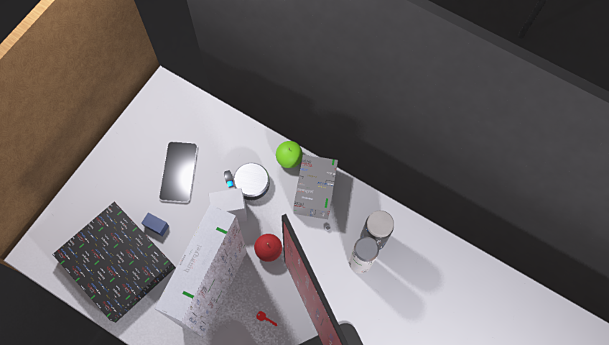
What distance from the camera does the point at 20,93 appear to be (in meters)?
1.162

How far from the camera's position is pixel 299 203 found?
1.374 metres

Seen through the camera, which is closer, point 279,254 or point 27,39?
point 27,39

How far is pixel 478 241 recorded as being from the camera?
1.795m

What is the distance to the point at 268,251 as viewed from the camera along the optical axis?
1341 mm

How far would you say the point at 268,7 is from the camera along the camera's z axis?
1.344 metres

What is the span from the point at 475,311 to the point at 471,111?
1.481 ft

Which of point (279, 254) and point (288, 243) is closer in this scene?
point (288, 243)

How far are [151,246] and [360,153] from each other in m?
0.667

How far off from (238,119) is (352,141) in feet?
1.157

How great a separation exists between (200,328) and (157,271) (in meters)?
0.171

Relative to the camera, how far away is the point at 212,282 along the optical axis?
1168 millimetres

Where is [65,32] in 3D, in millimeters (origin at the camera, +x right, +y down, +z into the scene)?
(-465, -272, 1188)

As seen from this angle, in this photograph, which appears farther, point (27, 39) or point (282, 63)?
point (282, 63)

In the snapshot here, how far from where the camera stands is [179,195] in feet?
4.701

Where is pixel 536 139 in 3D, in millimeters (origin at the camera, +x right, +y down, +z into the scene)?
(456, -66, 1201)

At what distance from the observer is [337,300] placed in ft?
4.468
